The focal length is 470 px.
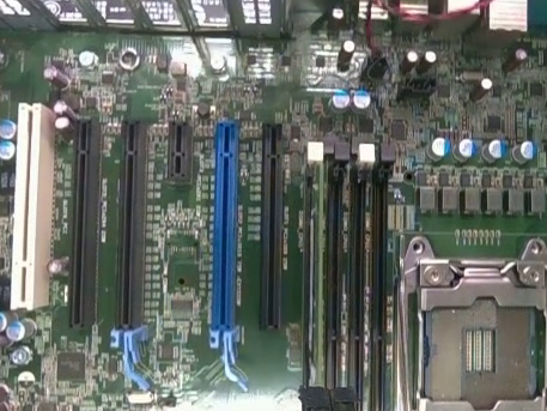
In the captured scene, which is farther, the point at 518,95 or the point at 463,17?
the point at 518,95

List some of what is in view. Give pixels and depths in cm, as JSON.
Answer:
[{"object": "ram", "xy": [314, 267], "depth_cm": 21.2}, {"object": "empty processor socket", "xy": [475, 345], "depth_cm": 20.7}]

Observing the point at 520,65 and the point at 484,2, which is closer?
the point at 484,2

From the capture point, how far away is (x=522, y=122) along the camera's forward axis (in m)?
0.22

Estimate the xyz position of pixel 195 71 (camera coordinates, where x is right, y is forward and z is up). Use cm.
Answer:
(-3.6, 22.2, 6.2)

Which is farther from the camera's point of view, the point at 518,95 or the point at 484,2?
the point at 518,95

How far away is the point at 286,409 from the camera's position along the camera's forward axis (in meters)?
0.21

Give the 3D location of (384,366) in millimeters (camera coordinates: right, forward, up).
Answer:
(50, 207, -73)

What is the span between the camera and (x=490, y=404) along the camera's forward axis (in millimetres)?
204

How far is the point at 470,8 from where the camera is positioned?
7.60 inches

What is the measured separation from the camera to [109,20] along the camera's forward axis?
0.709 feet

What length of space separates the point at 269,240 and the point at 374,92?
84 millimetres

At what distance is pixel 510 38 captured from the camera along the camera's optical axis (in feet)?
0.66

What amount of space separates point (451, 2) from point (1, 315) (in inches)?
9.11

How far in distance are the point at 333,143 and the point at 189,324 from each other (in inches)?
4.08

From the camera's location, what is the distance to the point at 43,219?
20.9 centimetres

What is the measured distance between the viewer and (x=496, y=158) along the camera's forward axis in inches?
8.29

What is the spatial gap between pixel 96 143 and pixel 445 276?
16.8 cm
